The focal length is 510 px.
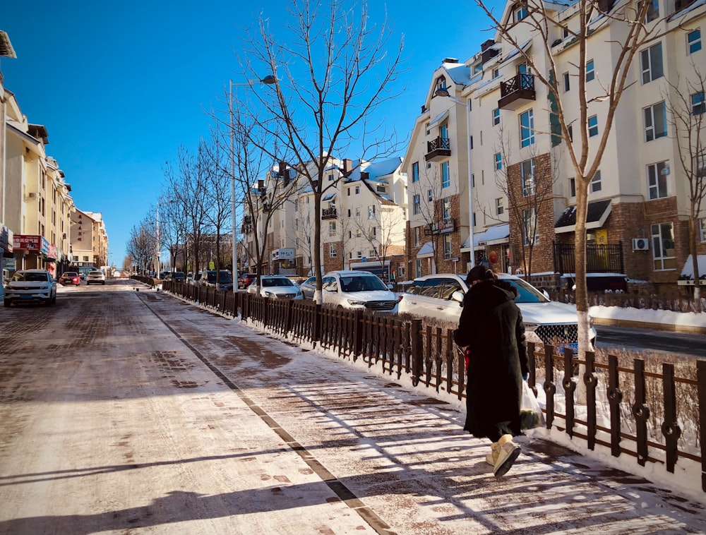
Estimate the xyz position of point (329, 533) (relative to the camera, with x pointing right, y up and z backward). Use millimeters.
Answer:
(-147, -1657, -3160)

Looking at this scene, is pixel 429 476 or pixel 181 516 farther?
pixel 429 476

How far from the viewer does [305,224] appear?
6512 centimetres

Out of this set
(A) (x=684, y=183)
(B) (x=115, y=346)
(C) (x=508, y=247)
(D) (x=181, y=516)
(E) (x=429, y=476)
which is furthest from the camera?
(C) (x=508, y=247)

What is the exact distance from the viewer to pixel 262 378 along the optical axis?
26.7 feet

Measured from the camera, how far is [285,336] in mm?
13602

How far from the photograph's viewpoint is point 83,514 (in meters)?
3.42

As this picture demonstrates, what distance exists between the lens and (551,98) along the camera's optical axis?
1118 inches

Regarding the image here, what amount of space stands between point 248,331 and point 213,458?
37.3ft

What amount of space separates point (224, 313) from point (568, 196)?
19641 mm

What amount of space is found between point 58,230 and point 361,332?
216 feet

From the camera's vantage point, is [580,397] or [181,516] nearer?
[181,516]

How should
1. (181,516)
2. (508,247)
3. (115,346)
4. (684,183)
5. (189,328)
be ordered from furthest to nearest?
(508,247), (684,183), (189,328), (115,346), (181,516)

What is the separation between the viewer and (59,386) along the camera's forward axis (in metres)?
7.42

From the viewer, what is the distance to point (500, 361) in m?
4.12

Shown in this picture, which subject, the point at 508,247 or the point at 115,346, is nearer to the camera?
the point at 115,346

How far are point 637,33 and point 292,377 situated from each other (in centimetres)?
679

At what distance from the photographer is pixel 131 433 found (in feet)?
17.0

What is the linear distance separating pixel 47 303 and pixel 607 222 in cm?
2836

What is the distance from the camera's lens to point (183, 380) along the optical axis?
25.9 ft

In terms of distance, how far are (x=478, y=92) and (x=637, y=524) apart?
3399 centimetres

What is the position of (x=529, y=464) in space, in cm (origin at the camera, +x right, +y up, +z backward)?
(155, -173, -446)

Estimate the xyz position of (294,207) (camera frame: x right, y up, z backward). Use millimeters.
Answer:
(-8209, 8507, -71625)
